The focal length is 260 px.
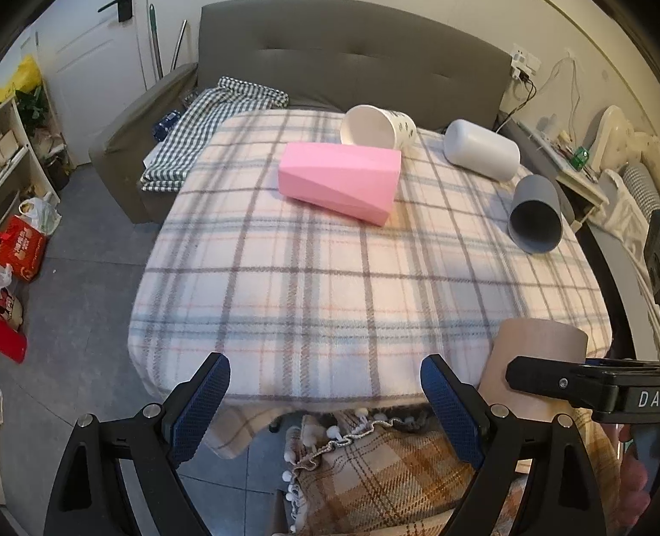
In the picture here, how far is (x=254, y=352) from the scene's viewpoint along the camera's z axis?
0.511 ft

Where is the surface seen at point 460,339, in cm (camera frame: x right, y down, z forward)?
(10.1, 5.4, 17.9)

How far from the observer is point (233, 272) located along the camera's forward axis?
186 mm

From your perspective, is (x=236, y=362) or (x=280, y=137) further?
(x=280, y=137)

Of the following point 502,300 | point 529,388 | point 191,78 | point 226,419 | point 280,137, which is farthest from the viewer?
point 191,78

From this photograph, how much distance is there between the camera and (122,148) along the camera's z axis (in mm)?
478

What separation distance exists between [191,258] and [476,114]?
108.6 cm

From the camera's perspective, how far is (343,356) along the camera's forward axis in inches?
6.40

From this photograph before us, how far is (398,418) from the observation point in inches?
6.69

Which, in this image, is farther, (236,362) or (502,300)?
(502,300)

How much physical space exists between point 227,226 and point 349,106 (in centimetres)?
83.7

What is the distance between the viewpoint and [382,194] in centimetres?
19.2

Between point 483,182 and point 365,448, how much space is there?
1.181 ft

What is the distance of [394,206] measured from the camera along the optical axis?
25.2 centimetres

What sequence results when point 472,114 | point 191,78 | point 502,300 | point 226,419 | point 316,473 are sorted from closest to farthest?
point 316,473, point 226,419, point 502,300, point 191,78, point 472,114

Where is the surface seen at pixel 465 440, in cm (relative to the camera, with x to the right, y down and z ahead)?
(4.4, 5.4, 6.2)

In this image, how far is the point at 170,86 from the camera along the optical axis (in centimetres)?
60.6

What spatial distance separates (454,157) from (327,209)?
214 millimetres

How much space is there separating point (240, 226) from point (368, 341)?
0.137 meters

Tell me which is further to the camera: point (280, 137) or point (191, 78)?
point (191, 78)

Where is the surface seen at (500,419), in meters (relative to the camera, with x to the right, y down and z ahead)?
(0.055, 0.047, 0.060)

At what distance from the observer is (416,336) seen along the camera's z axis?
0.578 feet

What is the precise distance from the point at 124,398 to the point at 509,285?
2.889ft
